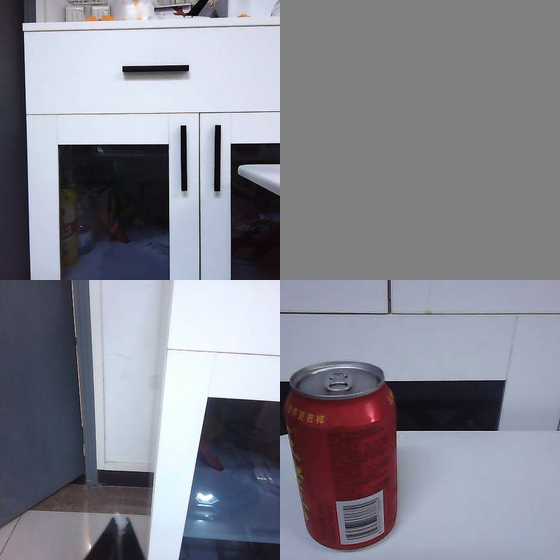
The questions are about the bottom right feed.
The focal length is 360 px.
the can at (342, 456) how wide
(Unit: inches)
about 2.5 inches
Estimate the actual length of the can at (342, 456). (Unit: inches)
about 4.8 inches
